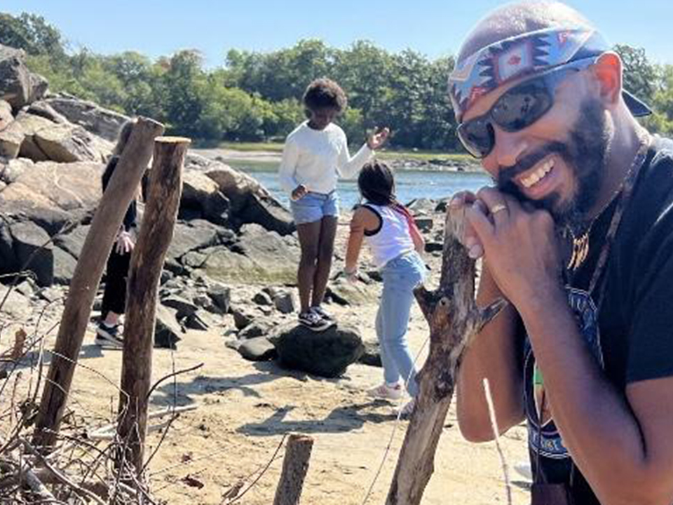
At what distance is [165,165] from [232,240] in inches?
443

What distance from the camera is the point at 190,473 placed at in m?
5.90

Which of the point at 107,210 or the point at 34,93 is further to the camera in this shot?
the point at 34,93

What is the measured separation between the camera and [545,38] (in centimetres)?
214

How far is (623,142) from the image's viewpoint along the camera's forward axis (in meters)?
2.08

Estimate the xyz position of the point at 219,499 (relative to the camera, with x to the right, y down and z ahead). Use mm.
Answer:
(-544, 1148, 5506)

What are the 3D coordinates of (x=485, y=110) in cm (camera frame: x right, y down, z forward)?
(28, -27, 222)

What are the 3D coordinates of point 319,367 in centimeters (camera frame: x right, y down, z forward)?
(-13, 86, 883)

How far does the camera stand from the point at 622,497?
6.17 ft

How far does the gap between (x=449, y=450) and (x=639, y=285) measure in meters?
5.22

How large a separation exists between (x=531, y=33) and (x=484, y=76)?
12 centimetres

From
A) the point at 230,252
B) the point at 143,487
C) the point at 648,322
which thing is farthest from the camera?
the point at 230,252

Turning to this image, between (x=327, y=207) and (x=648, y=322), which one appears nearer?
(x=648, y=322)

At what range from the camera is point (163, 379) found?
3.81m

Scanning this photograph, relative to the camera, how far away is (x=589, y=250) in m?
2.09

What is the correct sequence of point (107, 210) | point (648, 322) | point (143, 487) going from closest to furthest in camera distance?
point (648, 322)
point (143, 487)
point (107, 210)

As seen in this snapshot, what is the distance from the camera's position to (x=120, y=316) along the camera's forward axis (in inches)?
357

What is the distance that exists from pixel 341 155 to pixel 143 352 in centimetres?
481

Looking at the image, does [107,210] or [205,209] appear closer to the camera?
[107,210]

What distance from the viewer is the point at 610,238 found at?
202 cm

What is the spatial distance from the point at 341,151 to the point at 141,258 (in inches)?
184

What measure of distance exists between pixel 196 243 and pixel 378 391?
24.3 feet

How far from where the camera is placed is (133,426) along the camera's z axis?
154 inches
